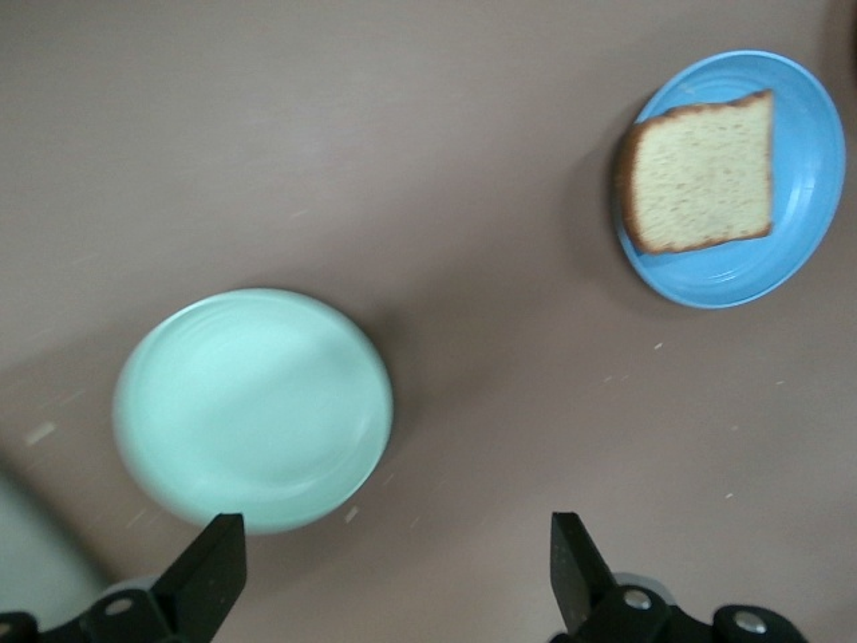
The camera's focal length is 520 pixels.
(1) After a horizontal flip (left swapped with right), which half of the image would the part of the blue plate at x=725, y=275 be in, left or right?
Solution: left
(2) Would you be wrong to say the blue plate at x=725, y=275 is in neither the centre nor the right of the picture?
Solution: yes
